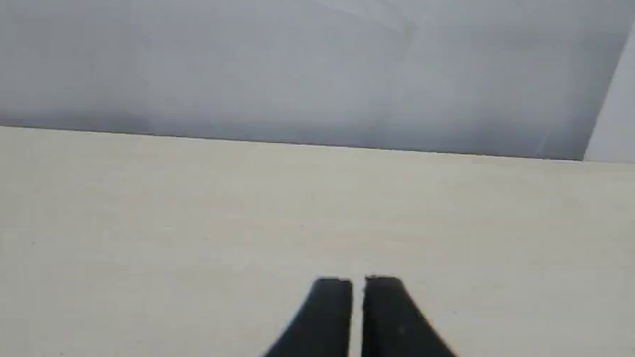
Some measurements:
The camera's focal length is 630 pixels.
Out of pixel <546, 60> and pixel <310, 285>, which one is the farther away?
1: pixel <546, 60> 2: pixel <310, 285>
Answer: 1
Looking at this photo, what's the depth of pixel <35, 302>?
1: 14.2cm 2: 26.0cm 3: 47.4cm 4: 7.8cm
Answer: 3
Which of pixel <9, 239> and pixel <486, 199> is the camera farther from?
1: pixel <486, 199> 2: pixel <9, 239>
Answer: 1
Compared to pixel <359, 236>, how much farther from the lens is pixel <204, 111>?
1: 27.5cm 2: 18.3cm 3: 41.4cm
Answer: 2
Based on this photo, what's the distance between pixel <546, 60> and pixel <9, 239>?
1: 31.3cm 2: 56.0cm
Answer: 2
